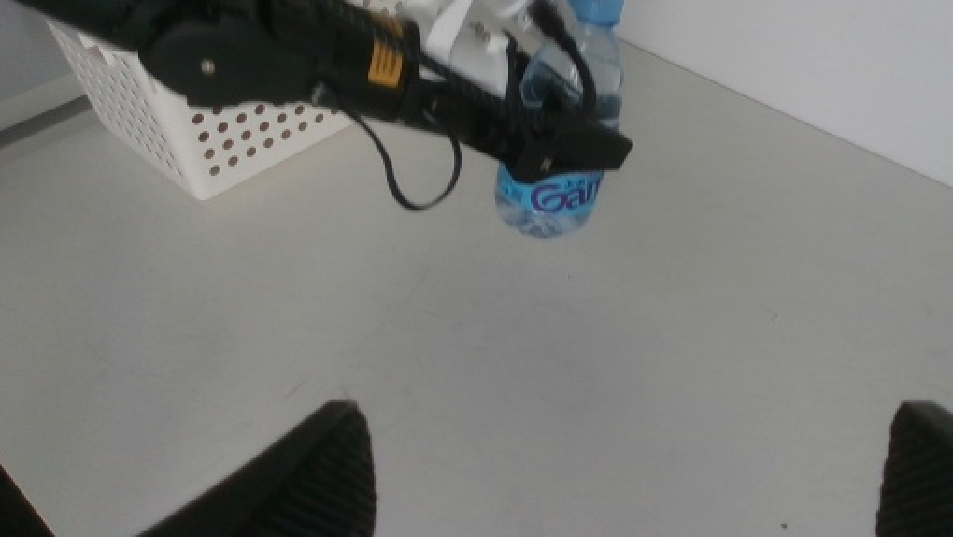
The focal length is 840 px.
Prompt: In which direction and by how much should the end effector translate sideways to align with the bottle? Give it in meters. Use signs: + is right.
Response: -0.035

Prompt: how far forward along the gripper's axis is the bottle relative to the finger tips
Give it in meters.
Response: 0.380

